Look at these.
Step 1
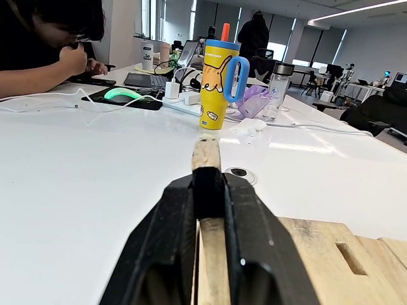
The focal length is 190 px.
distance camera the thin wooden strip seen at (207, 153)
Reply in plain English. Looking through the camera, the thin wooden strip seen at (207, 153) is about 90mm away.
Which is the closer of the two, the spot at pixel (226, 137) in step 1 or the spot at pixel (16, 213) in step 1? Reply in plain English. Depth-wise, of the spot at pixel (226, 137) in step 1 and the spot at pixel (16, 213) in step 1, the nearer is the spot at pixel (16, 213) in step 1.
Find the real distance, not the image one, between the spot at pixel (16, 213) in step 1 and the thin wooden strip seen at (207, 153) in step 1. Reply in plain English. A straight line from the spot at pixel (16, 213) in step 1 to the thin wooden strip seen at (207, 153) in step 1 would be 225mm long.
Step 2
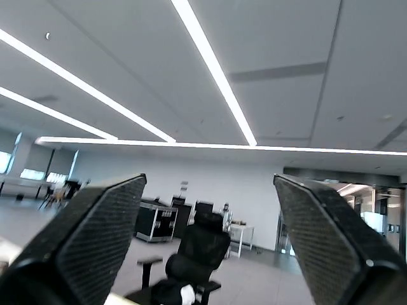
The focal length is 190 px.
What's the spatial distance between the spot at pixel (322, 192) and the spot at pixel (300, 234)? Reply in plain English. The actual distance between the spot at pixel (322, 192) and the spot at pixel (300, 234) is close to 18mm.
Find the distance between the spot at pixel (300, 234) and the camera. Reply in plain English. The distance from the camera to the spot at pixel (300, 234) is 72mm.
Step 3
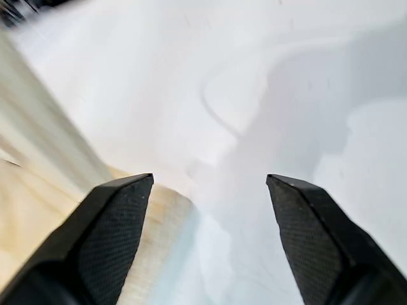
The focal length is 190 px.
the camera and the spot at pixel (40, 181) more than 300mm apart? no
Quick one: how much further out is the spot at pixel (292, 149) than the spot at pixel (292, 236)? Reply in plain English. Relative to the spot at pixel (292, 236), the spot at pixel (292, 149) is further back by 68mm.
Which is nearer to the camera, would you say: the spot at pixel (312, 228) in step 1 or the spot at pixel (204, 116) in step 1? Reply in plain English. Depth-wise, of the spot at pixel (312, 228) in step 1 and the spot at pixel (204, 116) in step 1, the nearer is the spot at pixel (312, 228) in step 1.
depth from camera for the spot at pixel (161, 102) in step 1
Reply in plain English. Seen from the camera, the spot at pixel (161, 102) in step 1 lies at a depth of 604mm.
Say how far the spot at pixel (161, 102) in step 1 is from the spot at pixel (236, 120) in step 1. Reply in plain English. The 3D distance between the spot at pixel (161, 102) in step 1 and the spot at pixel (236, 120) in step 1 comes to 242mm.
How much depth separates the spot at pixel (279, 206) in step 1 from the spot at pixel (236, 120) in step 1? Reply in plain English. The distance from the camera to the spot at pixel (236, 120) in step 1 exceeds that to the spot at pixel (279, 206) in step 1 by 315mm.
